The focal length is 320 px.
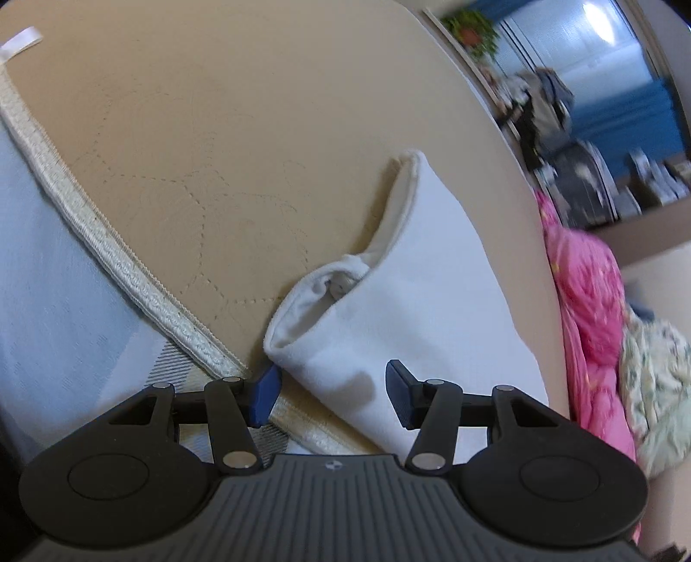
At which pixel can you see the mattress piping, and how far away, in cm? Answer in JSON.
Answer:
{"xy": [130, 268], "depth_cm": 11.7}

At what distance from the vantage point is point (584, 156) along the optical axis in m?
1.728

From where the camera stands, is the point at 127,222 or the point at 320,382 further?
the point at 320,382

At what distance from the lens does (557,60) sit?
1.683 meters

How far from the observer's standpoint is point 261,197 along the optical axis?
0.183 meters

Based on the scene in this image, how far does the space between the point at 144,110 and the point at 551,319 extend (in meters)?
1.052

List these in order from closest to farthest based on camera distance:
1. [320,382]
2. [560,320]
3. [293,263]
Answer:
[320,382] < [293,263] < [560,320]

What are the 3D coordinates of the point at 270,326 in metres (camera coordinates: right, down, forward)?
(-0.035, 0.019, 0.159)

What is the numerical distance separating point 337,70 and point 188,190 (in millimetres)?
259

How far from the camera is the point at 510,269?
546mm

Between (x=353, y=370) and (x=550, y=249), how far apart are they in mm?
1390

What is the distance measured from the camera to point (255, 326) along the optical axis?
0.516ft

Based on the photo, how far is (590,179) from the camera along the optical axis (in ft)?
5.484

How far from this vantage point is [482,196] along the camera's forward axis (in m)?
0.553

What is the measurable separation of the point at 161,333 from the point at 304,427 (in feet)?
0.281

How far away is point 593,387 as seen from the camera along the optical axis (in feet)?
2.972

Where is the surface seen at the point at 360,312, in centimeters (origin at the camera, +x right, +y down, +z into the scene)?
(1.1, 1.3, 17.1)

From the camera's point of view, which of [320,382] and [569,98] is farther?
[569,98]
